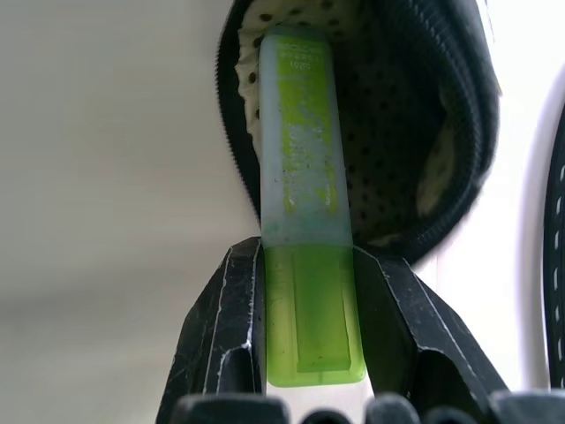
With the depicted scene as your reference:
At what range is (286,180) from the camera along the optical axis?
9.2 cm

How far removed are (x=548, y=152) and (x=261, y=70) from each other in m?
0.250

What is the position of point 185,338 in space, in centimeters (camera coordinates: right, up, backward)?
(-1.6, -2.2, -6.1)

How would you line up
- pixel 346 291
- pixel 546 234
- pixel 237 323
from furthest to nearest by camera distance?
1. pixel 546 234
2. pixel 346 291
3. pixel 237 323

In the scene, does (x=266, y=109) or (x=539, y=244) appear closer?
(x=266, y=109)

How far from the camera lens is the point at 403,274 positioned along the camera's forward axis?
0.074 m

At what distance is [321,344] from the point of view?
0.259ft

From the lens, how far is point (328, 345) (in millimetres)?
79

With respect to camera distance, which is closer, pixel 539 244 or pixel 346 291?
pixel 346 291

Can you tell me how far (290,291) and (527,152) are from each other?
25.2cm

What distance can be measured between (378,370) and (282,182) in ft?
0.162

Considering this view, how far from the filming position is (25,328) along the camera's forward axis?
0.096 m

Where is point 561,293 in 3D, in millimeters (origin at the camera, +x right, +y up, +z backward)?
(197, -57, -239)

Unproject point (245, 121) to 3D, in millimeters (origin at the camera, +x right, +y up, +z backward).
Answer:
(-11, 30, -117)

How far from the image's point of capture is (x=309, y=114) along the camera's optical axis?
0.099 metres

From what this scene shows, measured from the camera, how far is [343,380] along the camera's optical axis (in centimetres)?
8.0

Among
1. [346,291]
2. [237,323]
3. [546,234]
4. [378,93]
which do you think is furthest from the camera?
[546,234]

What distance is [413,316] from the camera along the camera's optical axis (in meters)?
0.062

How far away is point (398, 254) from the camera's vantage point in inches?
3.45

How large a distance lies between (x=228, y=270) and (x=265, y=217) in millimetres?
19

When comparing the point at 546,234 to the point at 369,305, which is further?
the point at 546,234

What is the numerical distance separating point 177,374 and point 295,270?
0.036 meters

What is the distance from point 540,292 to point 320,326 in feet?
0.816
